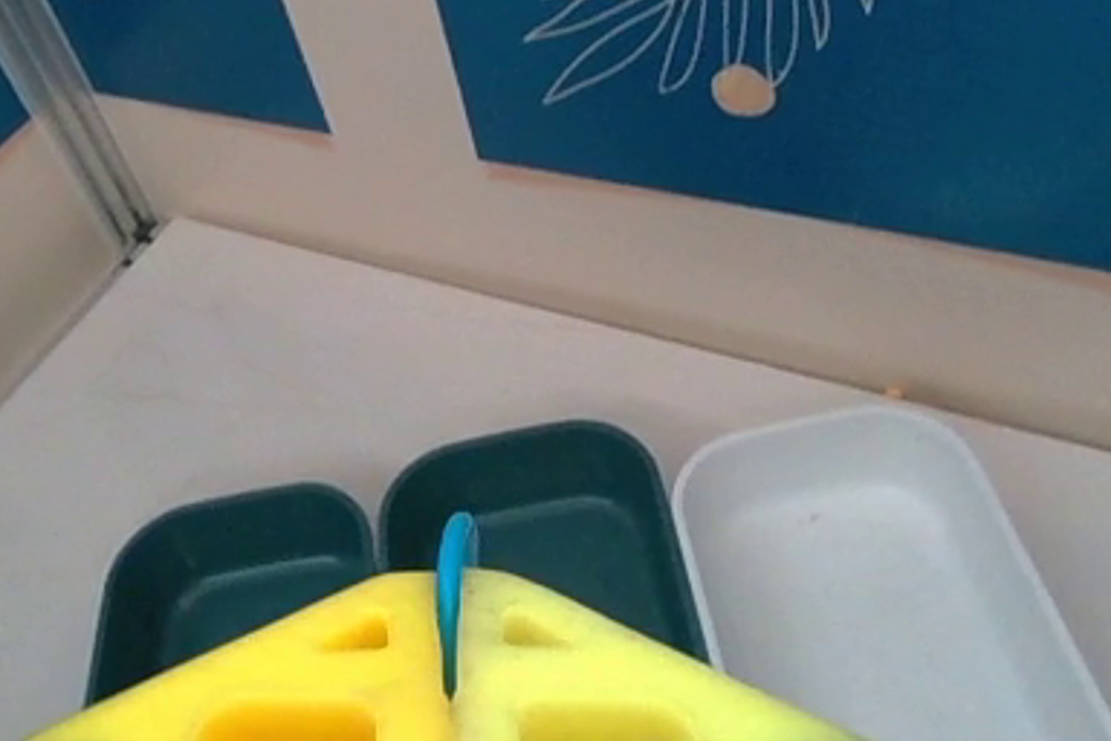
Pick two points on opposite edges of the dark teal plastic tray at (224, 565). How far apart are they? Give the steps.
Real size ≈ 16.4 cm
Edges: (99, 622), (357, 504)
Size in pixels = √((357 − 99)² + (622 − 504)²) = 284 px
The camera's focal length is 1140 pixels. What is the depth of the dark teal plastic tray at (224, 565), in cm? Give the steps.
Distance = focal length × real size / size in pixels = 1140 × 16.4 / 284 = 65.8 cm
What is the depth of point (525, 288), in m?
0.851
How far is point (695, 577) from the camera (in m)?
0.590
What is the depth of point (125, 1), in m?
0.853
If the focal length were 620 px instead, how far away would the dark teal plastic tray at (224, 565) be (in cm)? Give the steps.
Distance = focal length × real size / size in pixels = 620 × 16.4 / 284 = 35.8 cm
